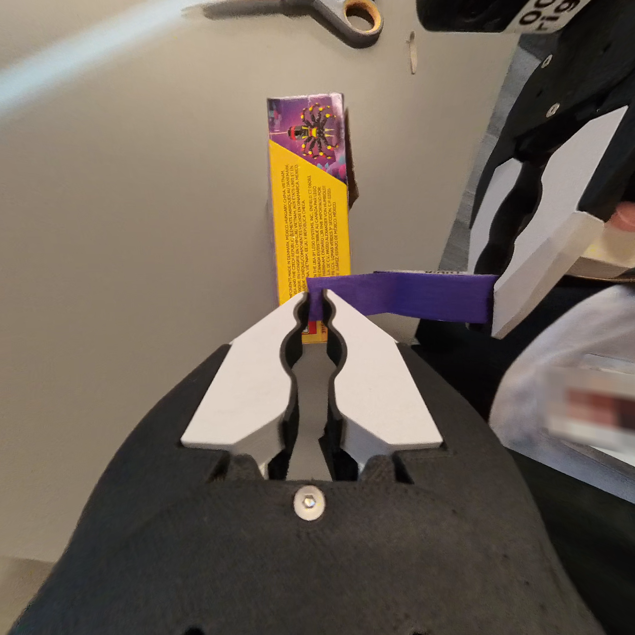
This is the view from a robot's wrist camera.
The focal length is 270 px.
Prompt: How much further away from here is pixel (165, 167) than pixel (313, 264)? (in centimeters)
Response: approx. 12.2 cm

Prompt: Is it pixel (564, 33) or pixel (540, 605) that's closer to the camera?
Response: pixel (540, 605)

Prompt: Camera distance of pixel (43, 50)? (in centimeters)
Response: approx. 25.2 cm

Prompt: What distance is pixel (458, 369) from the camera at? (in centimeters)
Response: approx. 32.4 cm

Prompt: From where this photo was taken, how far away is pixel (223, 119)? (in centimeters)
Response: approx. 28.5 cm

